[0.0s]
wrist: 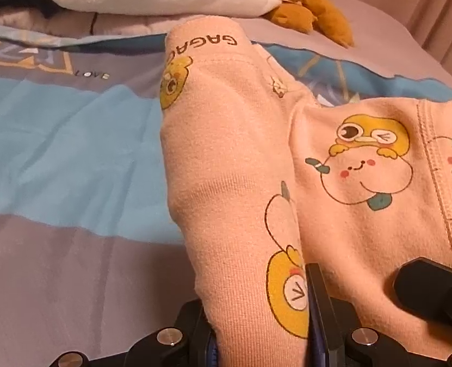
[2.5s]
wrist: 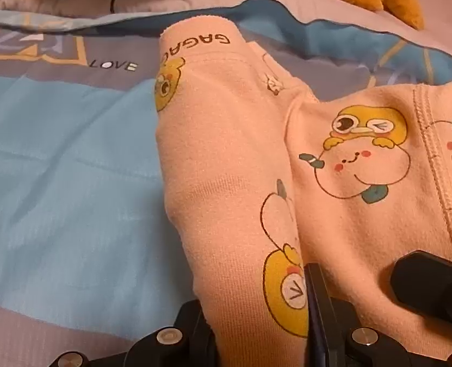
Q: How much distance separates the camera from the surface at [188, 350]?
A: Seen from the camera, the surface at [188, 350] lies at a depth of 0.075m.
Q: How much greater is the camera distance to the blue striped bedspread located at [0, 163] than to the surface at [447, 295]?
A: Along the optical axis, the blue striped bedspread located at [0, 163] is offset behind the surface at [447, 295] by 0.163m.
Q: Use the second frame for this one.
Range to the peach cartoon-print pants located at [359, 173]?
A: The range from the camera to the peach cartoon-print pants located at [359, 173] is 0.123m.
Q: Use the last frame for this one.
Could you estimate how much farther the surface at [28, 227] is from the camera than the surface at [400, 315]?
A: Along the optical axis, the surface at [28, 227] is offset behind the surface at [400, 315] by 0.113m.
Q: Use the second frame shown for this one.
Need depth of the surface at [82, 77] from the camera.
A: The distance from the camera to the surface at [82, 77] is 0.341m.
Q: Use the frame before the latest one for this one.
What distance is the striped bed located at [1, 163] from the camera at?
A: The camera is separated from the striped bed located at [1, 163] by 0.306m.
